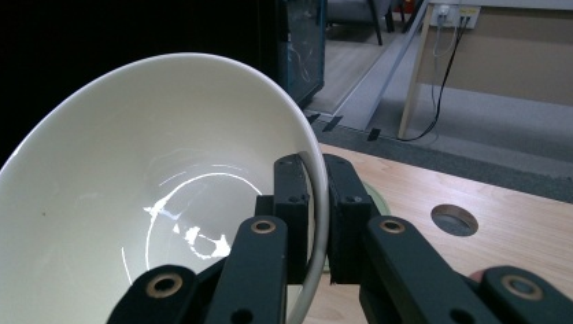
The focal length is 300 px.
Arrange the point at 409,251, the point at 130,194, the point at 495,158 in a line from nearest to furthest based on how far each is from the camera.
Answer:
1. the point at 409,251
2. the point at 130,194
3. the point at 495,158

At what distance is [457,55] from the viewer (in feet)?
4.32

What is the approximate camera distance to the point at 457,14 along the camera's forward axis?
120.4cm

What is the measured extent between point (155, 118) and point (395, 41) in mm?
3422

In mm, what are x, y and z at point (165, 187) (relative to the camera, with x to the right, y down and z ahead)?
(-73, 15, 178)

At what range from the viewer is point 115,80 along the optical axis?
0.476 ft

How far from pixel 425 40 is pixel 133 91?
1.46m

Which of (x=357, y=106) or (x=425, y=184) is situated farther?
(x=357, y=106)

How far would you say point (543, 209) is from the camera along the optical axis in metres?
0.35

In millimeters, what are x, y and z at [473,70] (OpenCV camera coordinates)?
(840, -410, 1330)

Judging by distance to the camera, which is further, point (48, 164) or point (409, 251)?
point (48, 164)

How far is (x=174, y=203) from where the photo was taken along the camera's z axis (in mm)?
179

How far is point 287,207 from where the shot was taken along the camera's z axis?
0.07 m

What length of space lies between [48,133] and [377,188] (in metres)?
0.35

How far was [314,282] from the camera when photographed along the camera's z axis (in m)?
0.08

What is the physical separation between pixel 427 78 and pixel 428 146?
353 millimetres

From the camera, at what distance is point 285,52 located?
1.53 metres

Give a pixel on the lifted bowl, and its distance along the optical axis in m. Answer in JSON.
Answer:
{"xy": [167, 224], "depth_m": 0.177}
